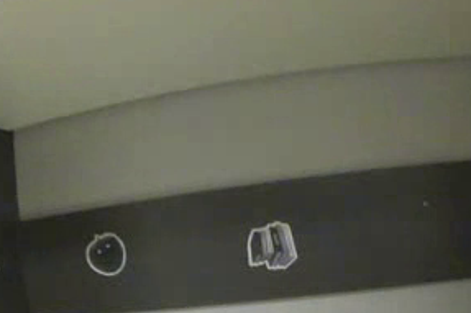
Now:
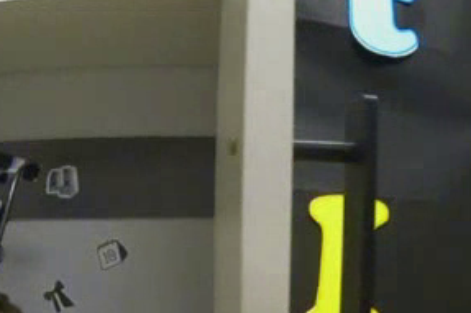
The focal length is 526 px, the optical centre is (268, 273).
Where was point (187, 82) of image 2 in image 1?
[436, 84]
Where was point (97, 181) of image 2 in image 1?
[322, 240]
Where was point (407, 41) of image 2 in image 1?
out of view
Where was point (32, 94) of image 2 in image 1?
[199, 124]
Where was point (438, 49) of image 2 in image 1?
out of view
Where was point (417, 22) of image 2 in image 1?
out of view
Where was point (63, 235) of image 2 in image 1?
out of view
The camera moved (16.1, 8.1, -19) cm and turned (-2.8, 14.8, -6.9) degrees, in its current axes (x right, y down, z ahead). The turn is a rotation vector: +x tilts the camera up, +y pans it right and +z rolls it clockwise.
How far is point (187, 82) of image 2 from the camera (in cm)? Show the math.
Same point in image 1: (436, 84)
Lens distortion: too large to triangulate
Estimated depth ~ 66.9 cm
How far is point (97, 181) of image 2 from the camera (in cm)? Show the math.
Same point in image 1: (322, 240)
Lens distortion: too large to triangulate
Estimated depth ~ 66.8 cm
